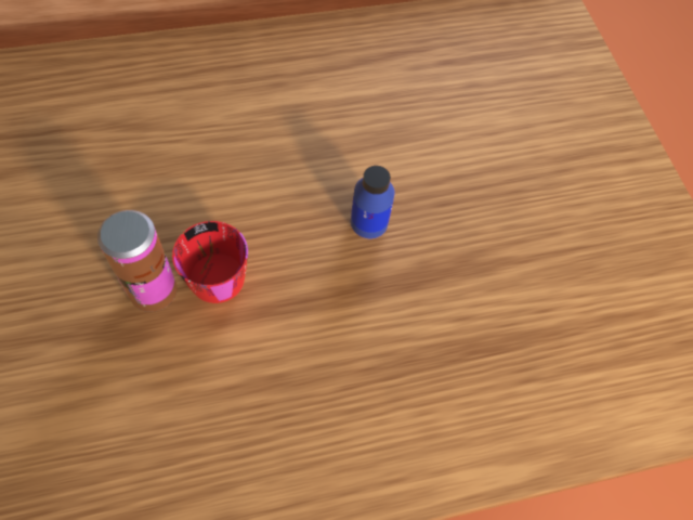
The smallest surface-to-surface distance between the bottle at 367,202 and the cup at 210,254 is 5 inches.
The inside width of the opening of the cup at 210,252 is 3 inches.
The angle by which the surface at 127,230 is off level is 0 degrees.
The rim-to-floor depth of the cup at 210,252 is 2 inches.
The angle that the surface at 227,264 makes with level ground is 0 degrees.
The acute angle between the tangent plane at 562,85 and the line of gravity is 90 degrees.
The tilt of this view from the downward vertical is 28 degrees.
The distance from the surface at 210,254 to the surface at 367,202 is 8 inches.
